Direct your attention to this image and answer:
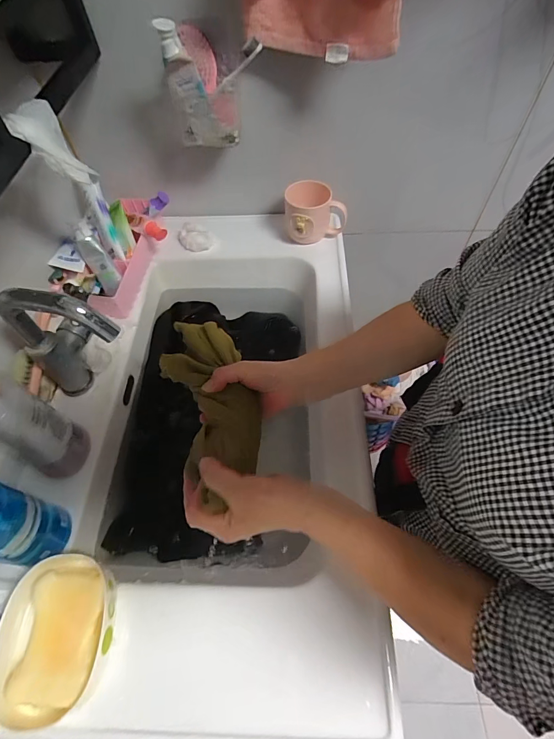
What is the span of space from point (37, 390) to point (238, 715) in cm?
44.7

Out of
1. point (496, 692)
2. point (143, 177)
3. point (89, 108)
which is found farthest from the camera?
point (143, 177)

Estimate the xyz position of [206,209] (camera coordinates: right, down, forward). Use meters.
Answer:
(-0.148, -0.337, 0.748)

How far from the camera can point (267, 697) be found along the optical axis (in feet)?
1.205

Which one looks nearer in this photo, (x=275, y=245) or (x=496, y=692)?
(x=496, y=692)

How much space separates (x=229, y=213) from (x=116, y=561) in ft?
2.126

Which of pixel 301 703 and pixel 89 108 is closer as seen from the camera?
pixel 301 703

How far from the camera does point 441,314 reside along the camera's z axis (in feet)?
1.269

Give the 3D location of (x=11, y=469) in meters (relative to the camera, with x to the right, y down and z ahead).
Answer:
(-0.336, 0.126, 0.464)

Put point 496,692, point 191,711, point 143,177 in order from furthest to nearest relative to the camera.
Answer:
point 143,177 > point 191,711 > point 496,692

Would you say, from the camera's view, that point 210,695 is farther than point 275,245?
No

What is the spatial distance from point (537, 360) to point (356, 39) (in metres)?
0.478

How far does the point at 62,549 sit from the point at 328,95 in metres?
0.725

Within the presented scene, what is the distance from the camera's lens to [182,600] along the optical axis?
41.3cm

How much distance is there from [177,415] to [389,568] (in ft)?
1.292

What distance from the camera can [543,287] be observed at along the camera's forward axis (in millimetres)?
239

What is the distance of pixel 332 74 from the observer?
495 millimetres

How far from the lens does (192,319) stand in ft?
2.257

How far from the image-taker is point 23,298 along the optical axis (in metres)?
0.386

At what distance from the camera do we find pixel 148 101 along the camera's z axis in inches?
23.00

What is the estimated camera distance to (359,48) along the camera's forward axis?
46.1 centimetres

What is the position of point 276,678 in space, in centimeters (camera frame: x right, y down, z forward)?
(-0.1, 31.0, 37.6)

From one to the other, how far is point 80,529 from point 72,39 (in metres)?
0.651
